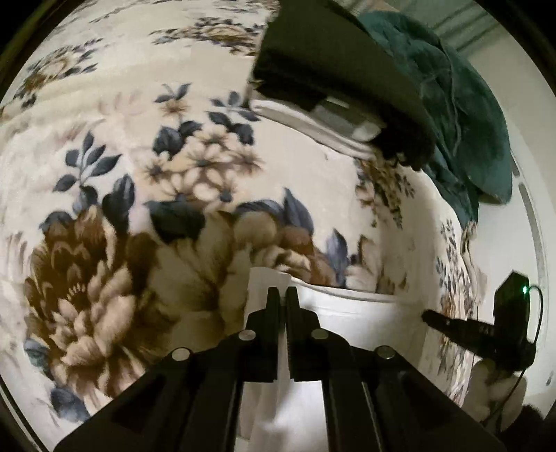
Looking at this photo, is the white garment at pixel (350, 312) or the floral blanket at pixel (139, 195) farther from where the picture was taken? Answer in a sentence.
The white garment is the more distant one.

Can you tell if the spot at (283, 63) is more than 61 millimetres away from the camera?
yes

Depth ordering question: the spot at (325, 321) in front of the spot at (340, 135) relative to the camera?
yes

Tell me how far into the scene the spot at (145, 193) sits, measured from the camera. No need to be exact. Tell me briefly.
146 millimetres, roughly.

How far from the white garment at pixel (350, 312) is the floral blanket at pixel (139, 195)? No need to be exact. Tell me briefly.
Best guess: 222 millimetres.

